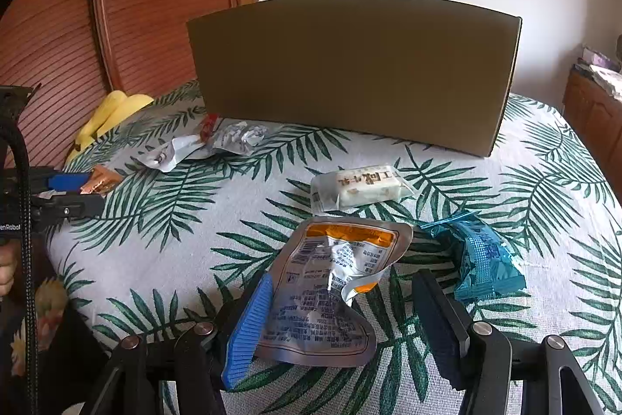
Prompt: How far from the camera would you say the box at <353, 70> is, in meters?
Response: Its depth is about 0.193 m.

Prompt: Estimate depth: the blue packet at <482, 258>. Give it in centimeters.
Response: The camera is 11.1 cm from the blue packet at <482, 258>.

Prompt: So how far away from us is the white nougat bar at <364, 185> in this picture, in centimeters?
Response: It's 15.9 cm away.

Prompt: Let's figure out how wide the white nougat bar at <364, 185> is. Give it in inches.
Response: Looks like 1.0 in.

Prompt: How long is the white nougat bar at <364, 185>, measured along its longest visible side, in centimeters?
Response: 6.0 cm or so.

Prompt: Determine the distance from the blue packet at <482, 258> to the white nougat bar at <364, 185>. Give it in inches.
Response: Approximately 3.1 in.

